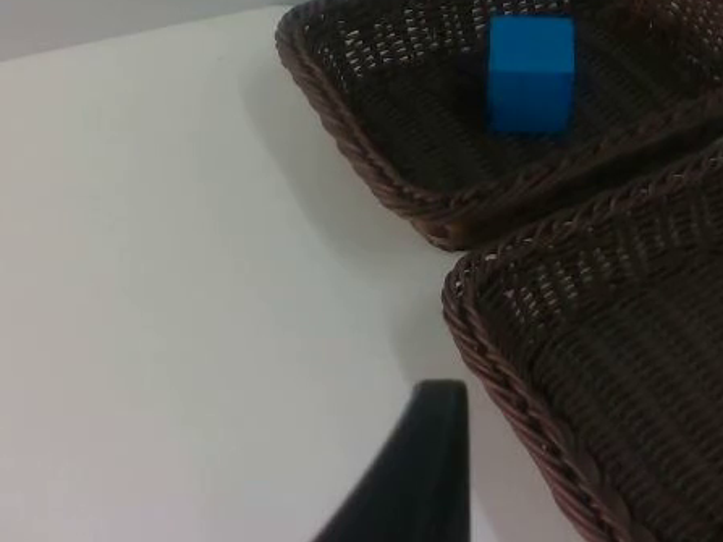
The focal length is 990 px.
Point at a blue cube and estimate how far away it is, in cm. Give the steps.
Pixel: (532, 47)
Endpoints: (530, 16), (530, 133)
Size in pixels = 133 − 16 = 117 px
Real size ≈ 6.9 cm
Distance = focal length × real size / size in pixels = 990 × 6.9 / 117 = 58.4 cm
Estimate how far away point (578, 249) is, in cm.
49.7
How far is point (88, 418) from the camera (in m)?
0.476
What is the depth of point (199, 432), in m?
0.473
